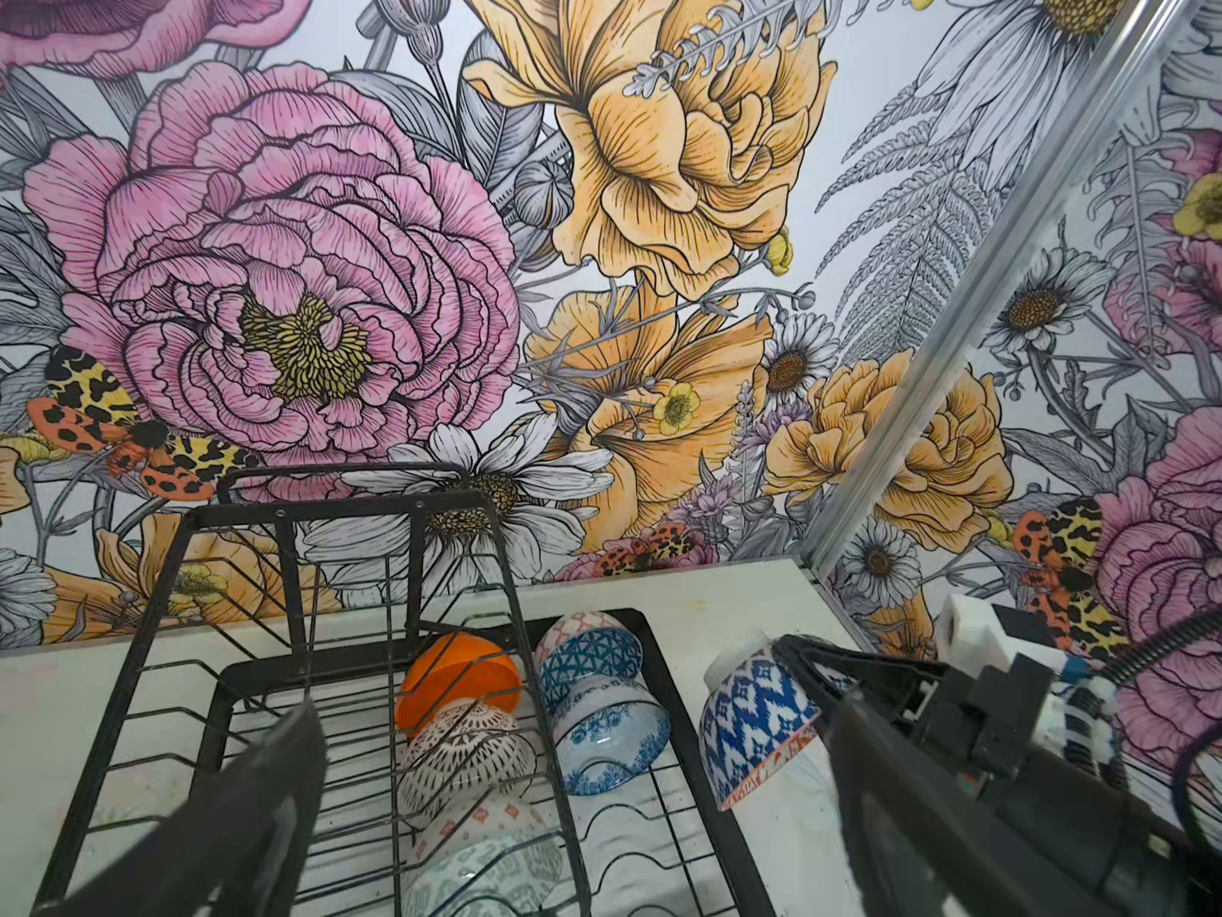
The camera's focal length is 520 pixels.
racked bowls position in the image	(612, 730)
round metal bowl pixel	Not visible
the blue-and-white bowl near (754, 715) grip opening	0.066 metres
